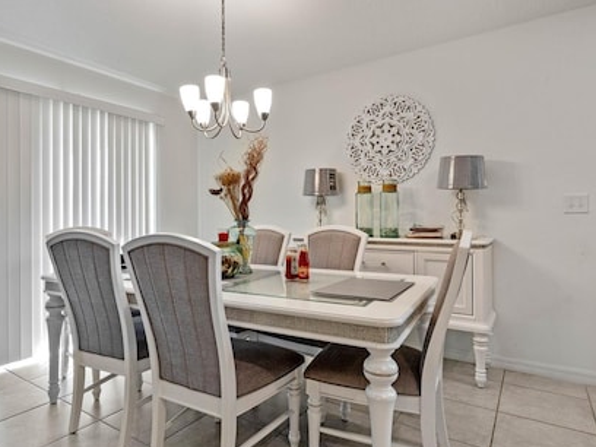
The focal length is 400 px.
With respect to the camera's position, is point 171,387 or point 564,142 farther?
point 564,142

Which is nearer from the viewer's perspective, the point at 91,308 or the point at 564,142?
the point at 91,308

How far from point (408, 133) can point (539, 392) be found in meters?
1.96

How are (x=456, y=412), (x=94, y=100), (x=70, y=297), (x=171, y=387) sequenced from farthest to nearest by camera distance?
(x=94, y=100), (x=456, y=412), (x=70, y=297), (x=171, y=387)

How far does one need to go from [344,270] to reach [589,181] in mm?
1679

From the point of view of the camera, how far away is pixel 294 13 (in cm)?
257

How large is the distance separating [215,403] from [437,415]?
0.98 m

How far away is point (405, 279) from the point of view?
6.85ft

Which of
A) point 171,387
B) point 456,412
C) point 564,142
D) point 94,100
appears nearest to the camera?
point 171,387

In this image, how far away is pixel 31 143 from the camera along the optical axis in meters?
2.87

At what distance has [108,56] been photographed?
3.10 metres

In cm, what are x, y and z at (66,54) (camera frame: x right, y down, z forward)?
(-185, -134, 303)

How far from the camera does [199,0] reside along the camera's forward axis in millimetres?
2360

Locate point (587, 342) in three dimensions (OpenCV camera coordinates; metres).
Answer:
(1.84, 0.76, 2.71)

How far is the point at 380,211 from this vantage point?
10.6 feet

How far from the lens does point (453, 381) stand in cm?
270

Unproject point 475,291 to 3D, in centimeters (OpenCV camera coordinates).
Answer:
(112, 43, 264)

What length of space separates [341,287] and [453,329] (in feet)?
4.50

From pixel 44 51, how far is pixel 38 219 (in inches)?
51.4

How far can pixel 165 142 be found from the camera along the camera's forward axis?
4.05 metres

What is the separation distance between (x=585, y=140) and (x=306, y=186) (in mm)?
1937

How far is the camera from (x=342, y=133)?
11.7ft

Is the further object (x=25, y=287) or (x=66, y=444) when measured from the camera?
(x=25, y=287)
